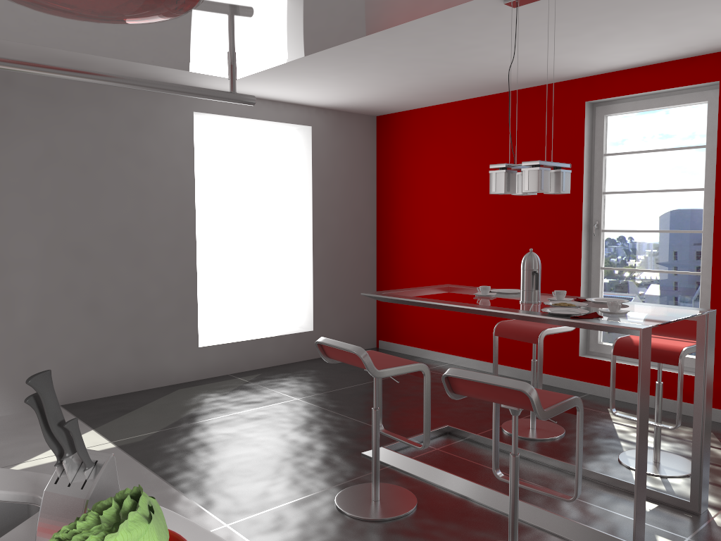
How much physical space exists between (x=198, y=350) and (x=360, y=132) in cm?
290

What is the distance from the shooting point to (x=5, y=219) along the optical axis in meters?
4.57

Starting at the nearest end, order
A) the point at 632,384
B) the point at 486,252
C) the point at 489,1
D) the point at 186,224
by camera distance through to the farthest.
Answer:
the point at 489,1, the point at 632,384, the point at 186,224, the point at 486,252

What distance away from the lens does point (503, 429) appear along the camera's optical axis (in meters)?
4.28

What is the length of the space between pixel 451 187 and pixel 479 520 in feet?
12.5

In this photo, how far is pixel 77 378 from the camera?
16.3 feet

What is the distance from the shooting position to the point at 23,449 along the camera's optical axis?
394cm

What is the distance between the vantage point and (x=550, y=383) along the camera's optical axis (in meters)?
5.44

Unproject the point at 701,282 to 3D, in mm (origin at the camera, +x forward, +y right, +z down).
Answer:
(4600, 2513, 91)

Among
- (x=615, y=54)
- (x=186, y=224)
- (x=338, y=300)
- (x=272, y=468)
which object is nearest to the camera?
(x=272, y=468)

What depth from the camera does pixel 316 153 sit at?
642 cm

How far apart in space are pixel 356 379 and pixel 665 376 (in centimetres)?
254

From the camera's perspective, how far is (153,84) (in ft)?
2.34

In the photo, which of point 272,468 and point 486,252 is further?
point 486,252

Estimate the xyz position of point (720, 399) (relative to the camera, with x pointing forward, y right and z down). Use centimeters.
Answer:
(444, 256, 91)

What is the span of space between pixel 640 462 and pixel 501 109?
386 cm

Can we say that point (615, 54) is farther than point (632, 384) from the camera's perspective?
No

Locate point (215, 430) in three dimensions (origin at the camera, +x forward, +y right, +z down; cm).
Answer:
(429, -99, 110)

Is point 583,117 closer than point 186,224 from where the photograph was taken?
Yes

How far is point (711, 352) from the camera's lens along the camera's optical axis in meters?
3.02

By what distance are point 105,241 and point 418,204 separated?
3.09 m

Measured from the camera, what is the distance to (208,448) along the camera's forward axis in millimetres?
3961

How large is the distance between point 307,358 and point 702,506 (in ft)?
13.5
